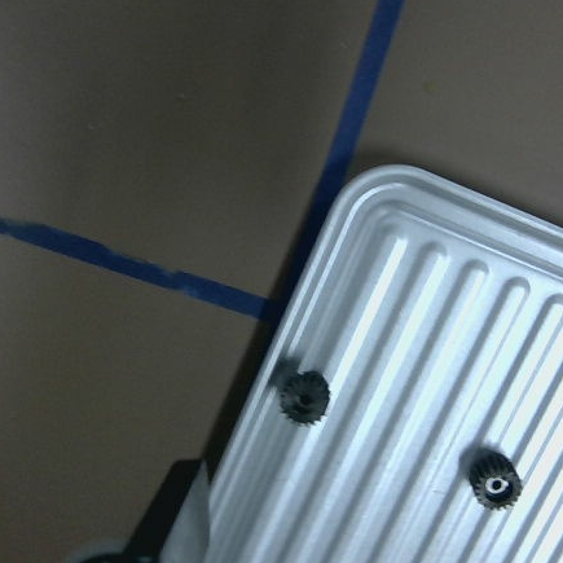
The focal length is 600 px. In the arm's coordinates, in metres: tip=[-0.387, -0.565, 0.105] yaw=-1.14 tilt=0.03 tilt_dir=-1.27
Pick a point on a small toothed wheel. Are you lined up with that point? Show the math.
Small toothed wheel: pixel (306, 394)
Going straight down, the gripper lands at: (362, 356)
Gap right in the image ≈ -0.025 m
Gap up in the image ≈ -0.014 m
Image right, in the arm's axes = (cos(yaw), sin(yaw)) = (cos(-1.14), sin(-1.14)) = (0.418, -0.909)
Image up, in the arm's axes = (-sin(yaw), cos(yaw)) = (0.909, 0.418)
Move = gap right × image right + gap up × image up = -0.025 × (0.418, -0.909) + (-0.014) × (0.909, 0.418) = (-0.023, 0.017) m
Target = tip + move = (-0.387, -0.565) + (-0.023, 0.017) = (-0.410, -0.548) m
Length of the move = √((-0.023)² + 0.017²) = 0.029 m
Lined up (within 0.02 m)? 0.029 ≥ 0.02, so no
